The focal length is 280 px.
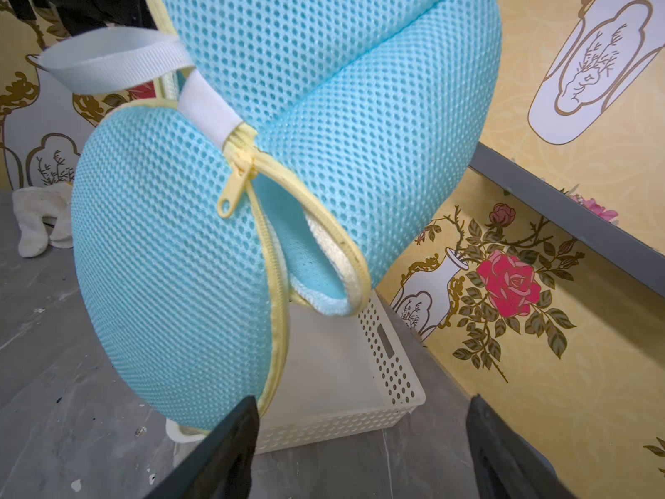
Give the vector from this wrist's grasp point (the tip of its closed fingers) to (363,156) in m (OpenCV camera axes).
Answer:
(0.003, -0.085, 0.013)

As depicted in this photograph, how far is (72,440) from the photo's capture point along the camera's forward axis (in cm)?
32.3

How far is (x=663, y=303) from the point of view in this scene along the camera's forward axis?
381 mm

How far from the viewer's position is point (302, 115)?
0.11 meters

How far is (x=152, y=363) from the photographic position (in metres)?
0.15

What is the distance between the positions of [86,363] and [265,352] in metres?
0.38

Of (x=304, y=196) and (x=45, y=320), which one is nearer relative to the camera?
(x=304, y=196)

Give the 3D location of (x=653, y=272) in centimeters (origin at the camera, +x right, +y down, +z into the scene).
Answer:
(37.2, 2.4, 28.8)

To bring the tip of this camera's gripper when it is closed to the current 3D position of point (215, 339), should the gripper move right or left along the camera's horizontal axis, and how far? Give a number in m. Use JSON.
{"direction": "left", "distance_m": 0.062}

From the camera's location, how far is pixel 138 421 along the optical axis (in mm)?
354

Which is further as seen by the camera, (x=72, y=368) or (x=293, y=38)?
(x=72, y=368)

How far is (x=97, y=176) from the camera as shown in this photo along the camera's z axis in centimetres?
13.8

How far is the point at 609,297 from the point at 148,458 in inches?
27.07

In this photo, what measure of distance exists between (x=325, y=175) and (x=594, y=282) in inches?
22.35

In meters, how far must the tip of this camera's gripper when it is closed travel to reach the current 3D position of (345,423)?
0.34

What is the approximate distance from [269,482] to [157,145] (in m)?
0.38

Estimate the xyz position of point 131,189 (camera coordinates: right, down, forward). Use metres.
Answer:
(-0.086, -0.024, 0.130)

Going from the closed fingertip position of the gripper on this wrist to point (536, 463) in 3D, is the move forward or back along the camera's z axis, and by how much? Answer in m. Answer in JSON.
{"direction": "back", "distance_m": 0.033}

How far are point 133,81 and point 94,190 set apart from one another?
0.05 m

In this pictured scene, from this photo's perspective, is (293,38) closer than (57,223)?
Yes

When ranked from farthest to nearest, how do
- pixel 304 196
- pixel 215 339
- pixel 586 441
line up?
pixel 586 441 > pixel 215 339 > pixel 304 196

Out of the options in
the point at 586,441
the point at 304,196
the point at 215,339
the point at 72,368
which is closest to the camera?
the point at 304,196

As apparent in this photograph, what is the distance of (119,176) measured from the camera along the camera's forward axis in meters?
0.13

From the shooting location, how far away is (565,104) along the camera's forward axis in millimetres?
455

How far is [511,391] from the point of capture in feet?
1.77

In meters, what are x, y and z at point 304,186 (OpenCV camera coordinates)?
(-0.010, -0.022, 0.105)

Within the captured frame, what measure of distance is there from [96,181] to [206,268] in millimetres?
66
